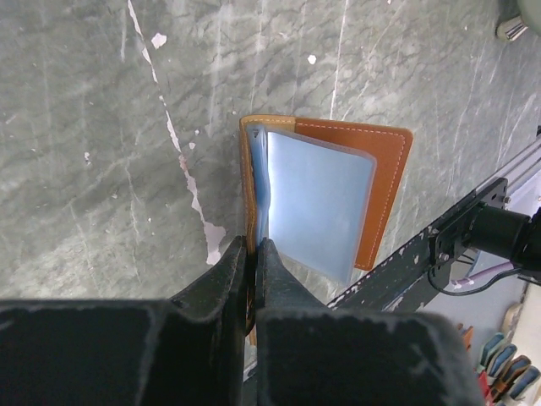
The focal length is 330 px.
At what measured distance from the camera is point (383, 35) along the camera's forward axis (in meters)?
0.279

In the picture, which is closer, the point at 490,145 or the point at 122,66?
the point at 122,66

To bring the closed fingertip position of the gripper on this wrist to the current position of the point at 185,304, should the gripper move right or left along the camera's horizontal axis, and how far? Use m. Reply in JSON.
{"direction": "left", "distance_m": 0.021}

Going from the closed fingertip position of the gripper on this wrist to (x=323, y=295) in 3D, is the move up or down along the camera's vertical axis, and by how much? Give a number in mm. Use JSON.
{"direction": "down", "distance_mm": 69}

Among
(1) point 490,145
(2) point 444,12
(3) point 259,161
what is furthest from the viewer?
(1) point 490,145

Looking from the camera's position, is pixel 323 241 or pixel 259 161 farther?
pixel 323 241

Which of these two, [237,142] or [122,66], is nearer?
[122,66]

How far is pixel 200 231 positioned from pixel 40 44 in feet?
0.432

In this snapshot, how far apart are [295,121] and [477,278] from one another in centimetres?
51.8

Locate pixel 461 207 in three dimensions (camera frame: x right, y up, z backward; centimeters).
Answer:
(26.2, -0.3, -44.9)

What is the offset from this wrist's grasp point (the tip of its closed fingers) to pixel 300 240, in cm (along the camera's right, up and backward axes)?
(1.5, 0.0, -2.6)

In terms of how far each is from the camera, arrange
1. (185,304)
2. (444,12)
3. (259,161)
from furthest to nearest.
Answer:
1. (444,12)
2. (259,161)
3. (185,304)

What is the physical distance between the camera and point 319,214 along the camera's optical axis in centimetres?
17.2

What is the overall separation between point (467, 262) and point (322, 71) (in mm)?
424

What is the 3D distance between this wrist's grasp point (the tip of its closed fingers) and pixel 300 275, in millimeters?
155

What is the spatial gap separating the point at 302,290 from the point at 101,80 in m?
0.151

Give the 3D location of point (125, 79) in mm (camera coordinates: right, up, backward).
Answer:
(-76, 67, -174)

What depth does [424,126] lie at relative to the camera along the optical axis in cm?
35.1

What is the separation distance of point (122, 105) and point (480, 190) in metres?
0.490

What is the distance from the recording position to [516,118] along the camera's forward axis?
488mm

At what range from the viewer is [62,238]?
17.6 cm

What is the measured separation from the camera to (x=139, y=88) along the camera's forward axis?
0.179 meters

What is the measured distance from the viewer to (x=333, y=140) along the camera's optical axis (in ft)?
0.545

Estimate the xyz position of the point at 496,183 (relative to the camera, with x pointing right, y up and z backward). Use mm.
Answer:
(340, 33, -492)

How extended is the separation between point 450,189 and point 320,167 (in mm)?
330

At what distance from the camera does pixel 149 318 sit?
0.110ft

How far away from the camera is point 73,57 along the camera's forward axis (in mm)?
159
